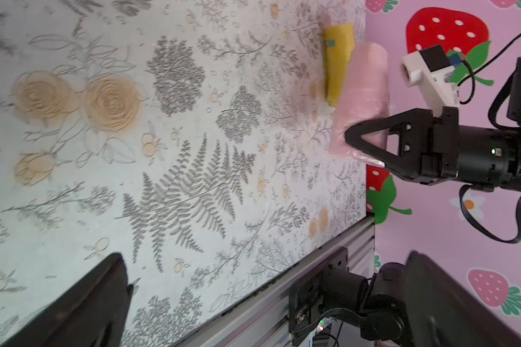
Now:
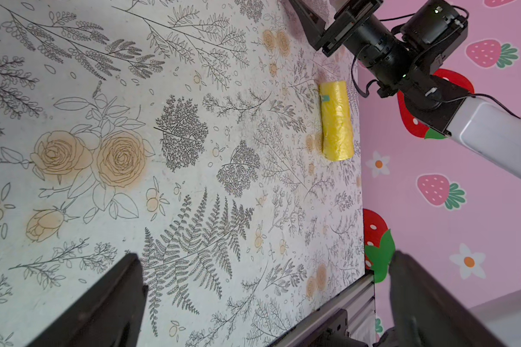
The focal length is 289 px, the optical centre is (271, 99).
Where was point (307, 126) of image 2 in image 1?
[310, 72]
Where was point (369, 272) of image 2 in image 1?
[369, 214]
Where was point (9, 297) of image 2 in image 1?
[6, 237]
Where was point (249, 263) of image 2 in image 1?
[252, 206]
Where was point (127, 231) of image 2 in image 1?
[124, 175]
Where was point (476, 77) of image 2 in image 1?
[492, 18]
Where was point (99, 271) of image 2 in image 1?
[98, 213]
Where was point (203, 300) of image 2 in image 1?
[207, 240]
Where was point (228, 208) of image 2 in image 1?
[229, 154]
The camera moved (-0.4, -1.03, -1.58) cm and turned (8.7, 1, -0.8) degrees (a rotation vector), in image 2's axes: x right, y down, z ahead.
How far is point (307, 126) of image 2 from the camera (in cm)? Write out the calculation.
Match in image 1: (310, 72)
Lens distortion: small
Without the rotation = (310, 72) rotated by (-8.7, -1, 0.8) degrees = (305, 117)
Disparity in y = 117 − 126 = -9 px, too small to triangulate
Depth by eye ≈ 46.8 cm
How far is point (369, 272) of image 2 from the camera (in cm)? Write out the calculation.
Match in image 1: (369, 214)
Lens distortion: small, but non-square pixels can throw off triangulation
Depth by eye ≈ 66.3 cm
